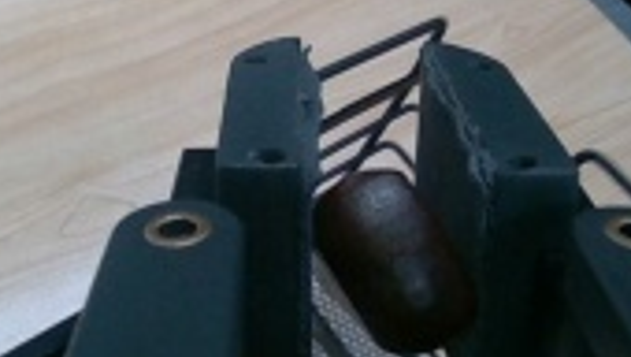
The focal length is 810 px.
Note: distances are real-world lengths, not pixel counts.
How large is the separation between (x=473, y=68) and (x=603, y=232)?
36 millimetres

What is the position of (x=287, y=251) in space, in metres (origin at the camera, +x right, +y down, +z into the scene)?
(-0.003, 0.007, 0.084)

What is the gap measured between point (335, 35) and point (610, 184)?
159 millimetres

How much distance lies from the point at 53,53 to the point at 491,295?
0.294m

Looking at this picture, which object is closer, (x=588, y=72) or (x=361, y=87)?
(x=361, y=87)

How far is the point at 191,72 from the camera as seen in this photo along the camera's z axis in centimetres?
36.2

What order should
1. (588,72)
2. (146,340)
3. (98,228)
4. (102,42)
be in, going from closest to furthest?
(146,340) → (98,228) → (102,42) → (588,72)

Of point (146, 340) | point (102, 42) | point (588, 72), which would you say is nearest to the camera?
point (146, 340)

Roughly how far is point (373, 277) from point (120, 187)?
24.1 cm

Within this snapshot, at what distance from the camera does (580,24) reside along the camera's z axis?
480 millimetres

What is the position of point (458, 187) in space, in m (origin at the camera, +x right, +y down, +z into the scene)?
(0.017, 0.001, 0.095)

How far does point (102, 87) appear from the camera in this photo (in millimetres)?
341

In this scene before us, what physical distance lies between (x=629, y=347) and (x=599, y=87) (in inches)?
16.27

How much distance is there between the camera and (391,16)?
0.427 meters

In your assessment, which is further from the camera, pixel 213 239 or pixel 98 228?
pixel 98 228

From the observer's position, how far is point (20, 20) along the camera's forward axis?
1.137ft

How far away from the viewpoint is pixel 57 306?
28.6 cm

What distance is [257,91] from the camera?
9.7 cm

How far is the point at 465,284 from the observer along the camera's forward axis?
9.2cm

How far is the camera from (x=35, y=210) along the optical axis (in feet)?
0.990

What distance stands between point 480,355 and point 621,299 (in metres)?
0.027

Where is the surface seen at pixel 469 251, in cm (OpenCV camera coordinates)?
(1.7, 0.8, 9.1)
